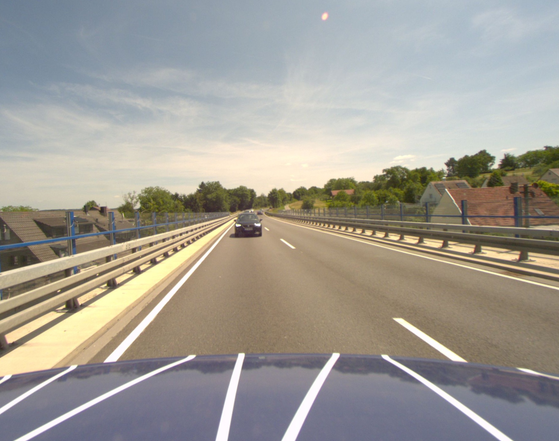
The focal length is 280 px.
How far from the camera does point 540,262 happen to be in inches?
321

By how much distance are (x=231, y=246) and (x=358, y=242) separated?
6491 millimetres

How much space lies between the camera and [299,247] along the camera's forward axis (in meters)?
13.1

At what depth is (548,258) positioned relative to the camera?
6938 millimetres

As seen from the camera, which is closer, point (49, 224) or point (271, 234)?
point (271, 234)

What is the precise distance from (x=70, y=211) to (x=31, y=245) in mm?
10789

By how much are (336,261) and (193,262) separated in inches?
188

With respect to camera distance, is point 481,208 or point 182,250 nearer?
point 182,250

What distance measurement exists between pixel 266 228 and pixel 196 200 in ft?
172

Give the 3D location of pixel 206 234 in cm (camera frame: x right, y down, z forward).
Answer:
(-541, 101, 1964)

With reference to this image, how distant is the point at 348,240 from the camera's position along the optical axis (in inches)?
624

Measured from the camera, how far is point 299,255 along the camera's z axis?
10790mm

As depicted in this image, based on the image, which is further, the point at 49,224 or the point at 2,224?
the point at 49,224

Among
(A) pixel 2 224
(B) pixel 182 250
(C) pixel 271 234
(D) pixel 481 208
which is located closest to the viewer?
(B) pixel 182 250

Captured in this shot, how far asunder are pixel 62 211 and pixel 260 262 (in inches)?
1521

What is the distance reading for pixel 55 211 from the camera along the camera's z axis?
3349cm

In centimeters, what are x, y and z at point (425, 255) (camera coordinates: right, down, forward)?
(478, 117, 1021)

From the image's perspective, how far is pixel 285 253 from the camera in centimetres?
1127

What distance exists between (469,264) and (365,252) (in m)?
3.54

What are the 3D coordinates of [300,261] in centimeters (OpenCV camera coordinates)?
(61, 137, 964)

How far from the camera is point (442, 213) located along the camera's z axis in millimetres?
48571

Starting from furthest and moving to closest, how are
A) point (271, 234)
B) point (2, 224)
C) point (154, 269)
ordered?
point (2, 224), point (271, 234), point (154, 269)

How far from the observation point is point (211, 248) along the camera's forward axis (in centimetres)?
1292
